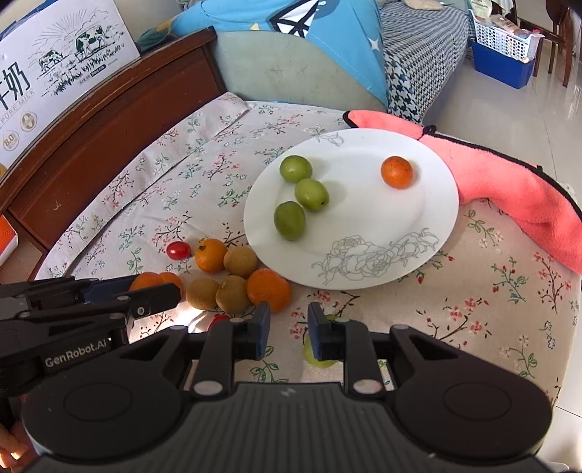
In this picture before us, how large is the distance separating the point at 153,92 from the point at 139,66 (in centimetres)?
6.0

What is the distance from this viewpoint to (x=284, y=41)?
1.084ft

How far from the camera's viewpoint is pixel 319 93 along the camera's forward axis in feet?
1.255

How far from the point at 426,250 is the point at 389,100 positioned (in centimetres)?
31.1

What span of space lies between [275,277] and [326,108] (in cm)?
31.4

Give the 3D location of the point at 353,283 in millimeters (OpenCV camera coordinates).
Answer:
(48, 27, 189)

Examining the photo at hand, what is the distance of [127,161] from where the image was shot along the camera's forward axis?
37.6 centimetres

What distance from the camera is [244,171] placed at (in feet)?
1.089

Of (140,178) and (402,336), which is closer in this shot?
(402,336)

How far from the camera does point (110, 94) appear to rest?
29.2cm

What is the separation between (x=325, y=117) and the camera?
374 mm

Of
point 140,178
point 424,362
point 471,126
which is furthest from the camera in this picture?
point 471,126

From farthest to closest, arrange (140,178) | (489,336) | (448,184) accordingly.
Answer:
(140,178) → (448,184) → (489,336)

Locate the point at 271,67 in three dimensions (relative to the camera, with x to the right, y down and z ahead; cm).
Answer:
(-2.6, -30.0, 38.8)

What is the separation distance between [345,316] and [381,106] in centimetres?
33.2

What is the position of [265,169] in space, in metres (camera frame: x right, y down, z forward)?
(-0.024, -0.086, 0.299)

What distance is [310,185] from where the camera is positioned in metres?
0.240

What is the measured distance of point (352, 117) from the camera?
11.99 inches

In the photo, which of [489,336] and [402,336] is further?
[489,336]

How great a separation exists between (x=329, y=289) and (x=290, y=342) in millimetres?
48

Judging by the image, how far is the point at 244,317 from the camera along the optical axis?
0.213m

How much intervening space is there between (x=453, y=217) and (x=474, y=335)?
0.095 meters

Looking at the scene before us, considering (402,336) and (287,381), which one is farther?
(287,381)
